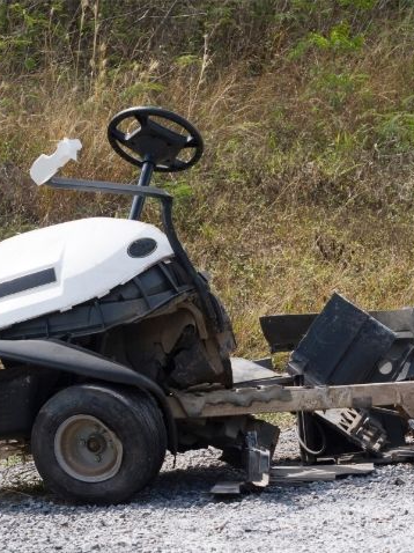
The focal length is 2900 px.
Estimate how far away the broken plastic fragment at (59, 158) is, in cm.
1228.9
